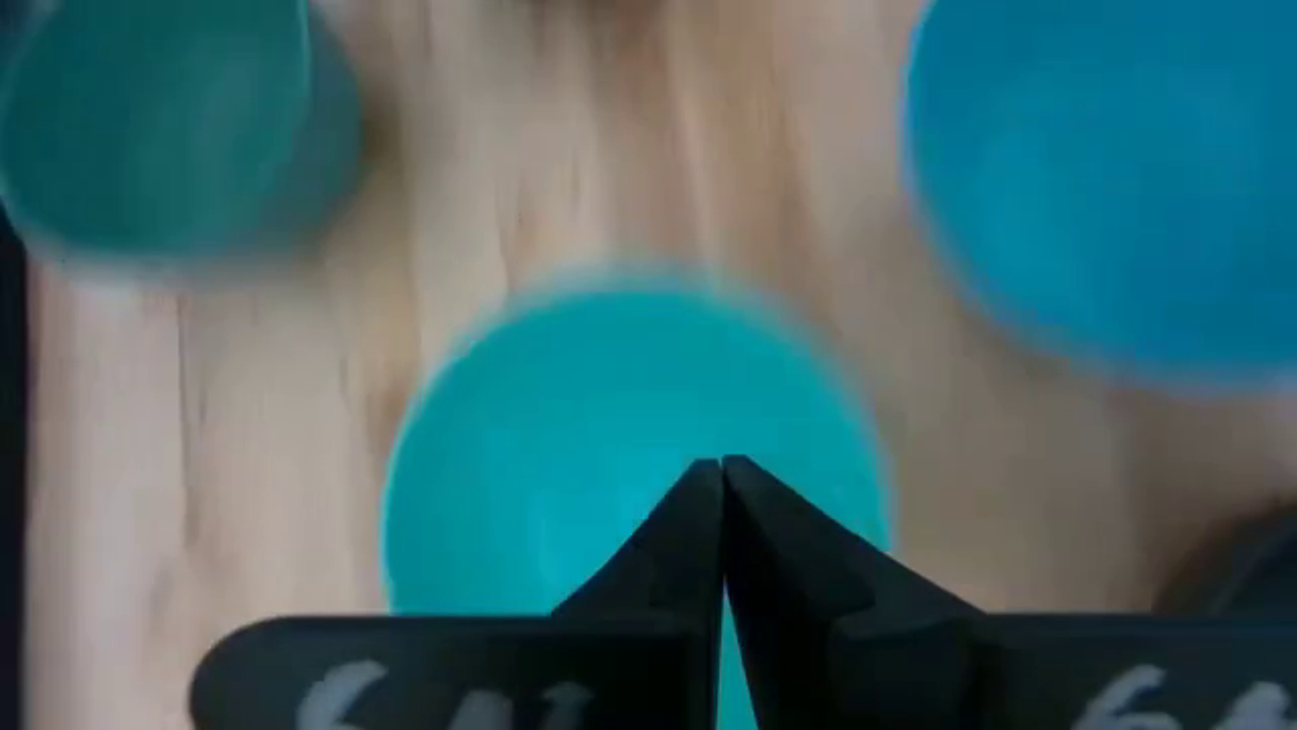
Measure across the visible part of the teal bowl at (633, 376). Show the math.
Real span ≈ 13.9 cm
Edge pixels: (390, 482), (849, 393)
Span in pixels = √((849 - 390)² + (482 - 393)²) = 468 px
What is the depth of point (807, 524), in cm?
7.8
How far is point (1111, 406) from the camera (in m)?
0.227
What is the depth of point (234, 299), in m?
0.315
